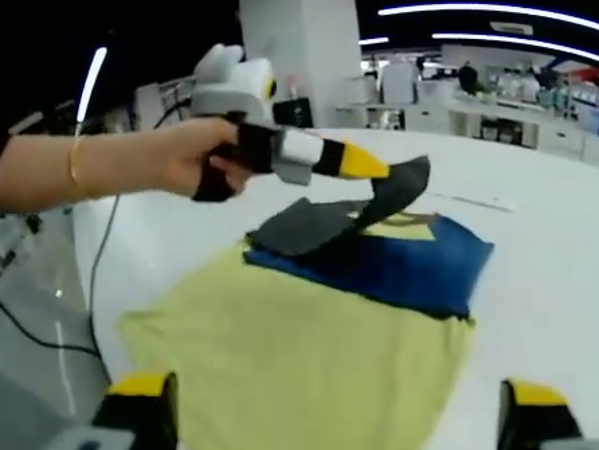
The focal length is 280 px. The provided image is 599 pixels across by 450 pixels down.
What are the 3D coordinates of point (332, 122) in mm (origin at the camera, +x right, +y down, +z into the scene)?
(354, -1179, 3094)

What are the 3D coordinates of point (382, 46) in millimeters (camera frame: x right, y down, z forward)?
(1746, -4182, 5388)

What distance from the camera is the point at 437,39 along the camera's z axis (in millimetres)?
4809

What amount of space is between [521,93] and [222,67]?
19.976ft

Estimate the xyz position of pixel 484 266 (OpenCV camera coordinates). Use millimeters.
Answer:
(223, 48, 288)

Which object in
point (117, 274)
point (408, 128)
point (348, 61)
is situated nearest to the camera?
point (117, 274)

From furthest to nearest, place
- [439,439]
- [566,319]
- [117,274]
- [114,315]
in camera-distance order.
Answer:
[117,274], [114,315], [566,319], [439,439]

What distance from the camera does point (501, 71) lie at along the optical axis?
419.7cm

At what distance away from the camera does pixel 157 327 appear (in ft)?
1.01

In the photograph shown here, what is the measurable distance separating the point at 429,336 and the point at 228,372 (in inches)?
7.55

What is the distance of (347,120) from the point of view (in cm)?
295.2

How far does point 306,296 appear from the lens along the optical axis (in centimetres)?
31.3

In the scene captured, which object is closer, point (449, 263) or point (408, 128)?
point (449, 263)

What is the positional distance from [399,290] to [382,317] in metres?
0.04

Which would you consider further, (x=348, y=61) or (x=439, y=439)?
(x=348, y=61)

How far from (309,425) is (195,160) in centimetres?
23.0

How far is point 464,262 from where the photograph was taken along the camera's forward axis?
0.976 feet

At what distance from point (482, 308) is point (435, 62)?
6.66m

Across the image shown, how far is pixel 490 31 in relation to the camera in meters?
3.89

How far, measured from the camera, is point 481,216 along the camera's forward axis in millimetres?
393

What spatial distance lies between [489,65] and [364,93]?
4.35 meters

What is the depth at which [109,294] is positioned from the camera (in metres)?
0.40

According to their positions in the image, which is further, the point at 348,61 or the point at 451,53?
the point at 451,53
